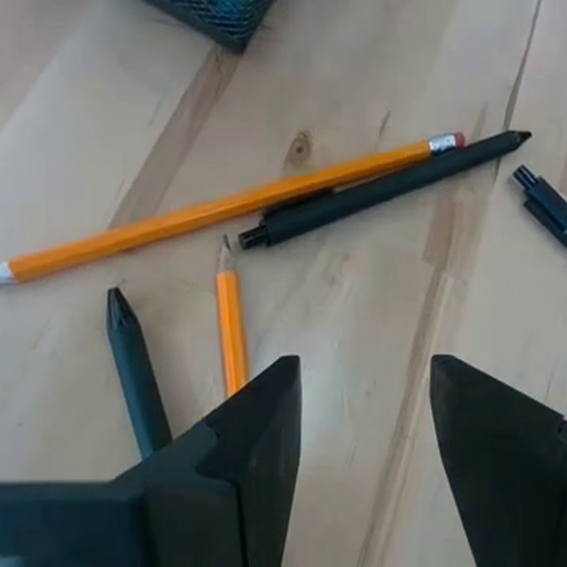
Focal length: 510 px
Prompt: If the robot turns its camera a little to the left, does the long orange pencil at [24, 268] move toward the middle of the view? Return JSON.
Response: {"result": "yes"}

Prompt: Which way would a fan aimed from the short orange pencil at [227, 281] at the long orange pencil at [24, 268] push the air, right or left as seen by the camera? Return JSON.
Response: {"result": "left"}

